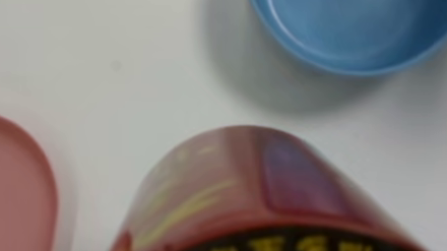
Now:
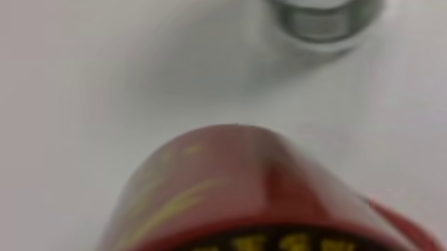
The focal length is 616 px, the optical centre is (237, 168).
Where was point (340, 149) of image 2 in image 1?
out of view
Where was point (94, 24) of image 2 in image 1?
out of view
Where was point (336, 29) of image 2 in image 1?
out of view
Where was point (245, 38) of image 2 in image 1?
out of view
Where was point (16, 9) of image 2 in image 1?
out of view
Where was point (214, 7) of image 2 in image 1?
out of view
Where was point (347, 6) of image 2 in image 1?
out of view
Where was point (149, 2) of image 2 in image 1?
out of view
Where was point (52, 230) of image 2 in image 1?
out of view
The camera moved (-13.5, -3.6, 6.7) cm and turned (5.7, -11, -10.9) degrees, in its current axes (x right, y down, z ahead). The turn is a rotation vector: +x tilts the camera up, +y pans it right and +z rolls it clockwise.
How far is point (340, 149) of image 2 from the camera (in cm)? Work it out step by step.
Same point in image 1: out of view, so can't triangulate
Depth by eye ≈ 30.9 cm
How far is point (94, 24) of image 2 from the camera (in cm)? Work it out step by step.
Same point in image 1: out of view, so can't triangulate
Depth by eye ≈ 34.1 cm
